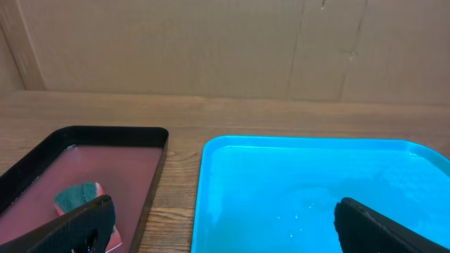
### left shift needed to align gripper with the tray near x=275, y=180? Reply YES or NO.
NO

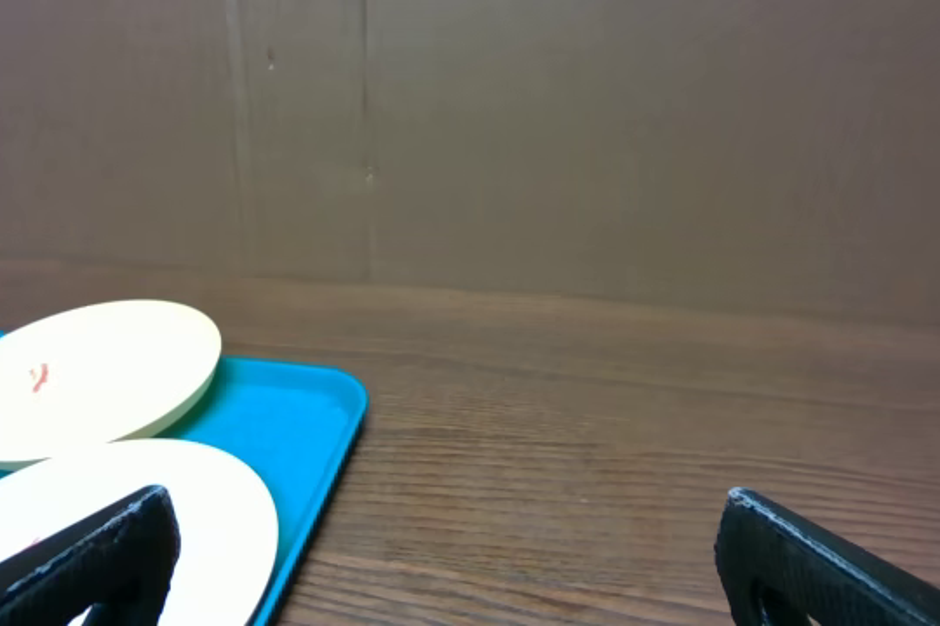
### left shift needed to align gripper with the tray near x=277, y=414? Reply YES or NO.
YES

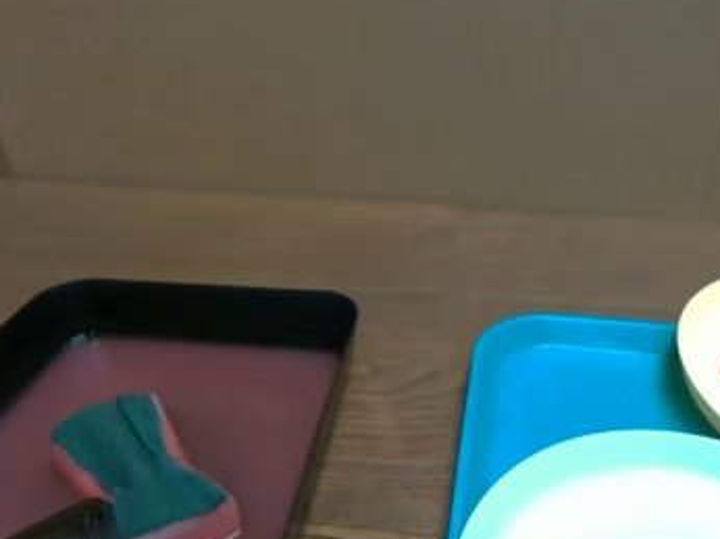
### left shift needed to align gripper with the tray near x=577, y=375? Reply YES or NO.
NO

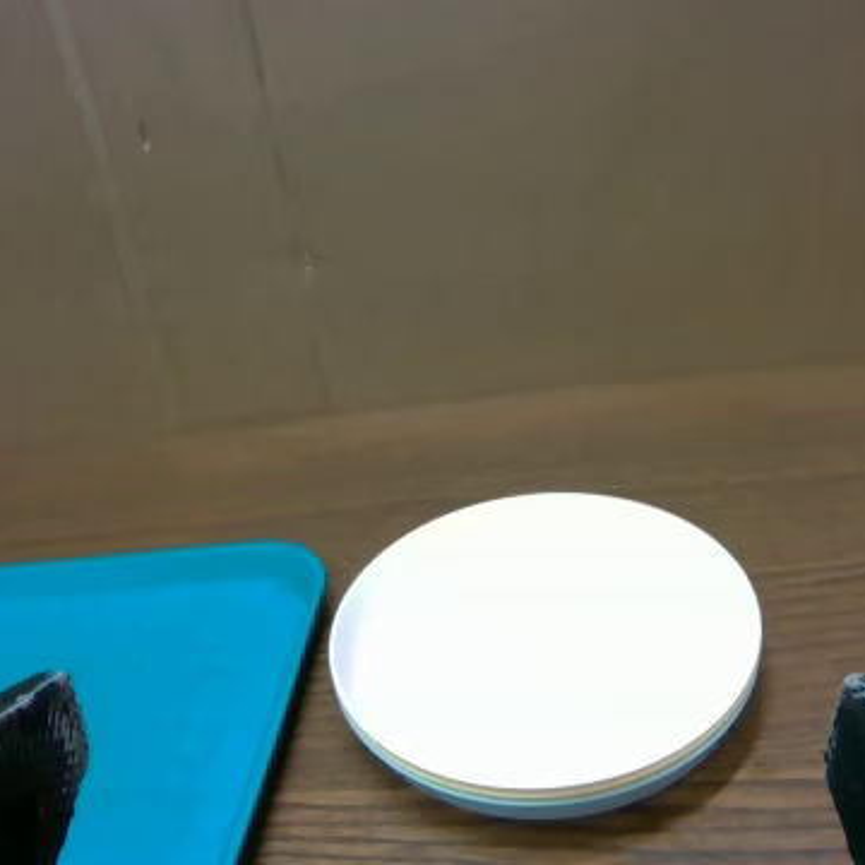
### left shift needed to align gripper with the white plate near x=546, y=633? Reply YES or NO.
NO

